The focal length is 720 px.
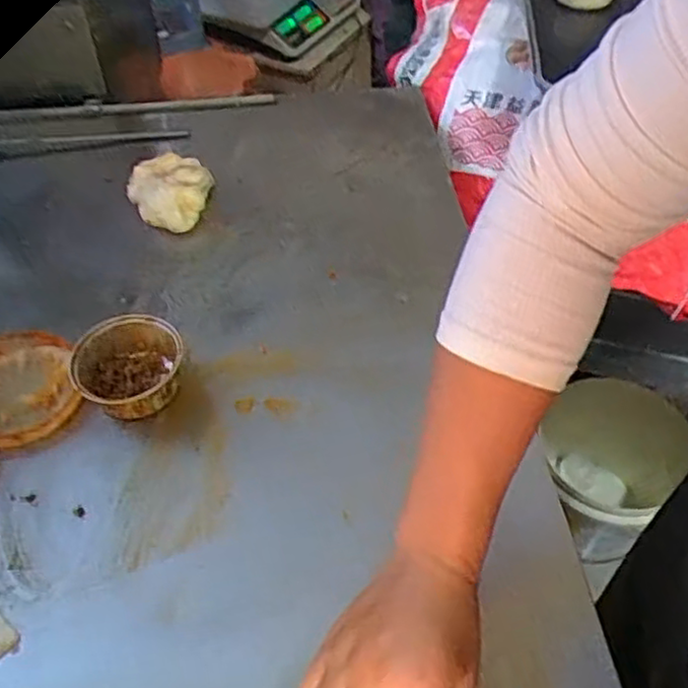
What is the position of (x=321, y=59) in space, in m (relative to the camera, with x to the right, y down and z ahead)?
(-0.056, -0.698, 1.775)

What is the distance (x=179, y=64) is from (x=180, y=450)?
1019mm

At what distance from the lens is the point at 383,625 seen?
0.363 metres

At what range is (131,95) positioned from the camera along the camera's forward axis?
1.349 meters

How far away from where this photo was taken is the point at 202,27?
151.3cm

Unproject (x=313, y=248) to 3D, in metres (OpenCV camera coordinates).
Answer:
(-0.029, -0.091, 0.688)

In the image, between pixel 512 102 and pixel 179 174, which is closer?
pixel 179 174

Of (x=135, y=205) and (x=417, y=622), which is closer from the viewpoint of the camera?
(x=417, y=622)

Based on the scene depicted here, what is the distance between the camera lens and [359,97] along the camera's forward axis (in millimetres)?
854

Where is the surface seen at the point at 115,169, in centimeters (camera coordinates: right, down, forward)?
(-23.6, -17.9, 74.7)

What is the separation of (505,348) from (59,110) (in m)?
0.653

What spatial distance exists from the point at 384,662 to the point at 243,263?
40.1 centimetres

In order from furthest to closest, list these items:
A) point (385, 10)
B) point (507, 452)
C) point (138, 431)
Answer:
point (385, 10)
point (138, 431)
point (507, 452)

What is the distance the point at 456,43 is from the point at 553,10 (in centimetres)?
11.7

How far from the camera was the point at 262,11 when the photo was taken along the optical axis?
150.8 cm

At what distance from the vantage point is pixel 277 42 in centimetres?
158.5

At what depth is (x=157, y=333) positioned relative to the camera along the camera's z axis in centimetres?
55.4

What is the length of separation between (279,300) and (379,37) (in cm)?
150.2

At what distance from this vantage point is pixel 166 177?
2.215ft

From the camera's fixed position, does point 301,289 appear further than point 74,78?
No

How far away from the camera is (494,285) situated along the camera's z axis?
36.9 centimetres

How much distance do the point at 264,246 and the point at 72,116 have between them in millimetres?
315

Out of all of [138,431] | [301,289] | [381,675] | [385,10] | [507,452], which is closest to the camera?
[381,675]
